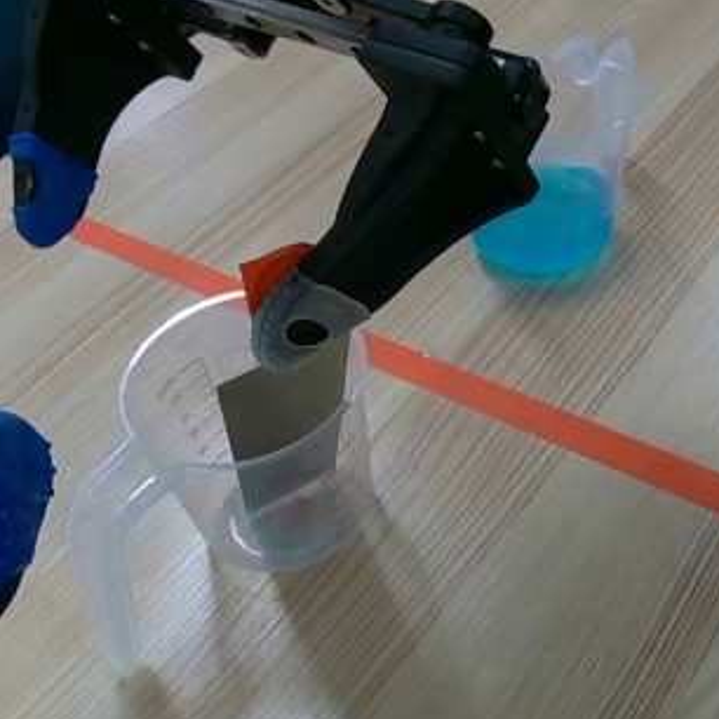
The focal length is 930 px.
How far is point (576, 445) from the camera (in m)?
0.405
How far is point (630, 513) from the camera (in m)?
0.376
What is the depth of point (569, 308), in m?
0.466
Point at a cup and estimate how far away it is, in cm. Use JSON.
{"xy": [280, 511], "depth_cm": 34.6}
